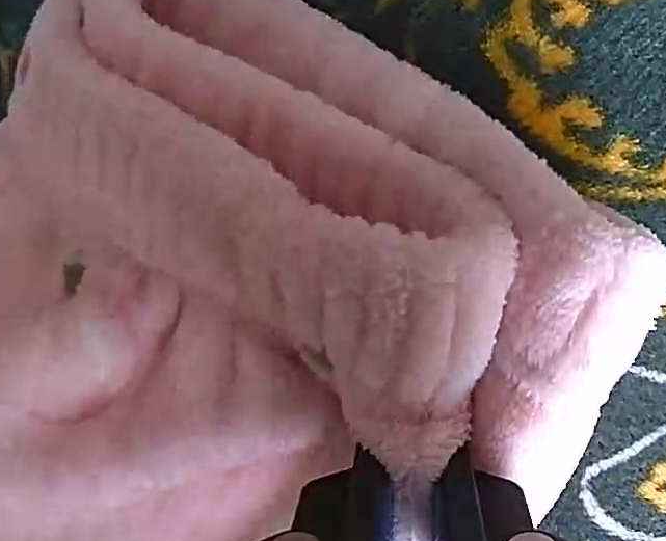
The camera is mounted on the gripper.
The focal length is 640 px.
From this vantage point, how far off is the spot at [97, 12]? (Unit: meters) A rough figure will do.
0.13
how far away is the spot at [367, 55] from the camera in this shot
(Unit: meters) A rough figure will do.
0.13
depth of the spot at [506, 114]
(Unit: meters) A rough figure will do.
0.14
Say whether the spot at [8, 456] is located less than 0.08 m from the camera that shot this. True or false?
False
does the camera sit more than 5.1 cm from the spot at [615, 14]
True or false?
True
